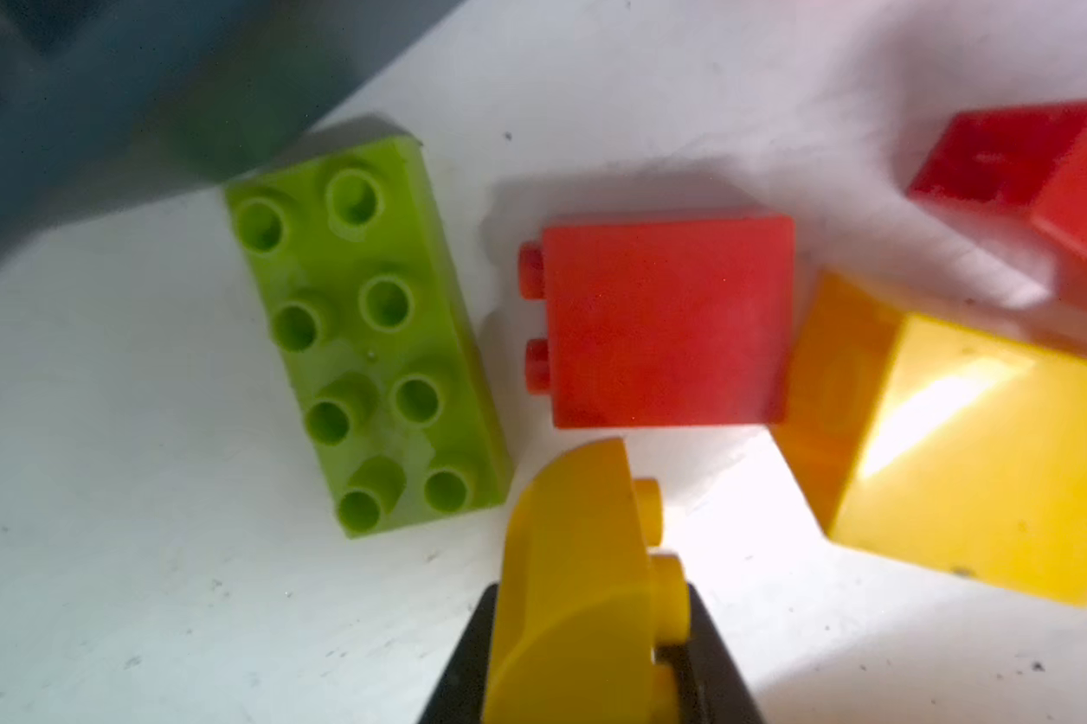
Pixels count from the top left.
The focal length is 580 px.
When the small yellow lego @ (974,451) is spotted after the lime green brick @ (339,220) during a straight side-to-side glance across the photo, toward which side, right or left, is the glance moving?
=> Right
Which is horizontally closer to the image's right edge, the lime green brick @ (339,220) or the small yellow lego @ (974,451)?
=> The small yellow lego
